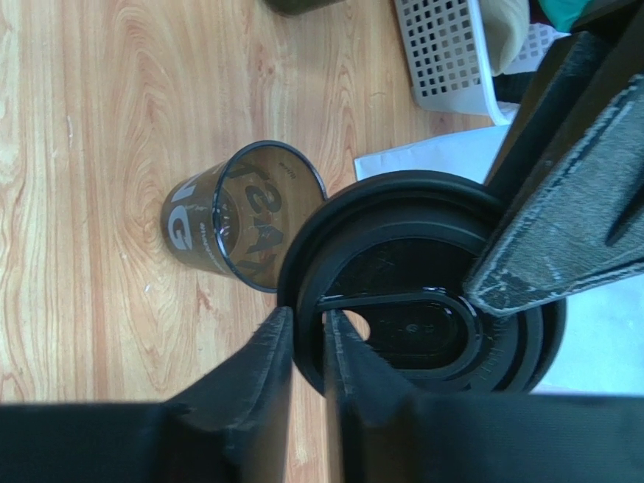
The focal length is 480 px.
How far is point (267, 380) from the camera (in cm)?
8.8
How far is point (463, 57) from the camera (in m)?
0.448
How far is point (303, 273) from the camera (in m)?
0.141
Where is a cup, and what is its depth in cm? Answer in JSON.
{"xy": [235, 212], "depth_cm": 35.7}
